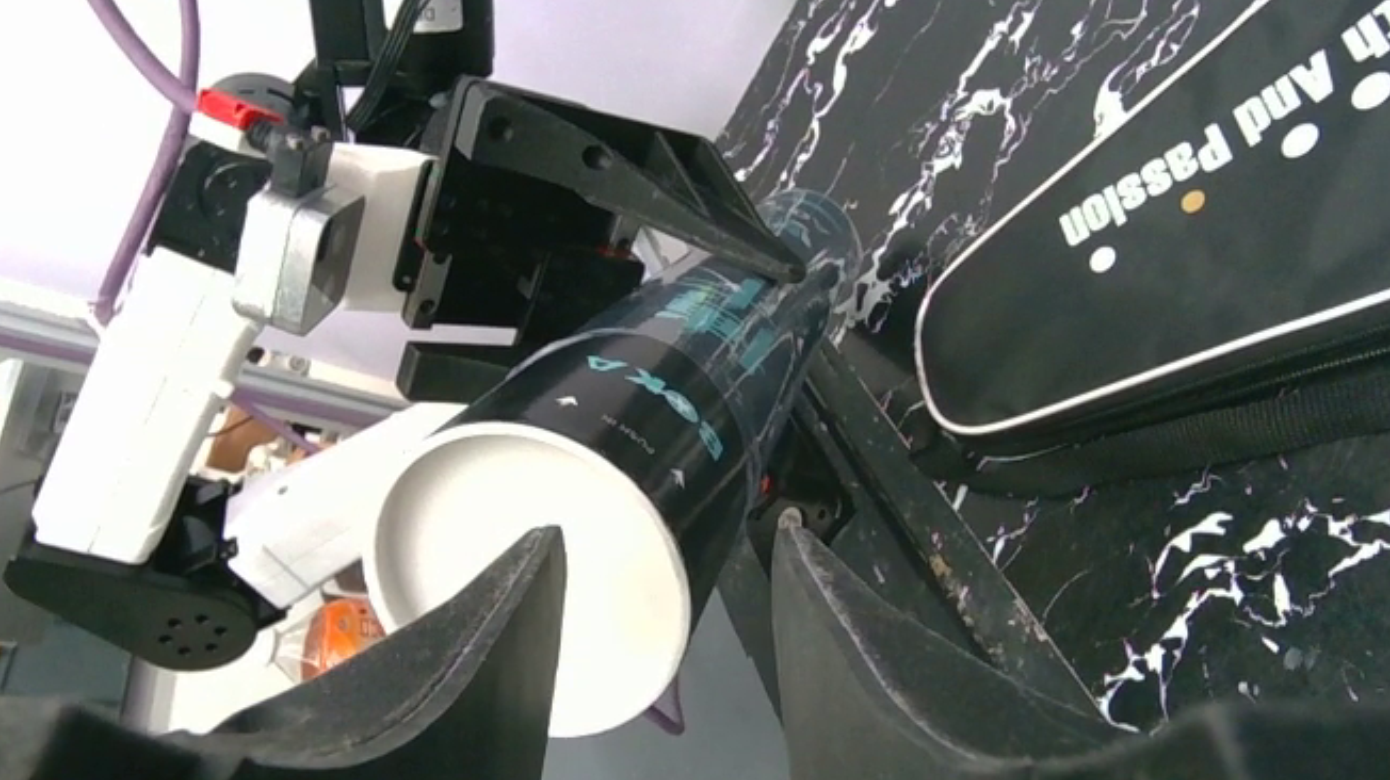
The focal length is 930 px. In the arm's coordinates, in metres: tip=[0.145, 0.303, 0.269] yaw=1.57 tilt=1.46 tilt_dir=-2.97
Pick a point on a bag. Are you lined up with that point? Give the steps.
Bag: at (1282, 278)
Spot straight below the gripper: (1381, 717)
Offset right in the picture: about 0.024 m (measured parallel to the ground, though from here the point appears left of the landing spot)
Offset up in the picture: about 0.141 m
Picture right, in the arm's axes = (cos(yaw), sin(yaw)) = (cos(1.57), sin(1.57)) = (0.001, 1.000)
Picture up, in the arm's axes = (-sin(yaw), cos(yaw)) = (-1.000, 0.001)
Move = offset right * picture right + offset up * picture up = 0.024 * (0.001, 1.000) + 0.141 * (-1.000, 0.001) = (-0.141, 0.024) m
New position = tip + move = (0.145, 0.303) + (-0.141, 0.024) = (0.004, 0.327) m
Distance to move = sqrt((-0.141)^2 + 0.024^2) = 0.143 m
Lined up (within 0.02 m)? 0.143 >= 0.02, so no
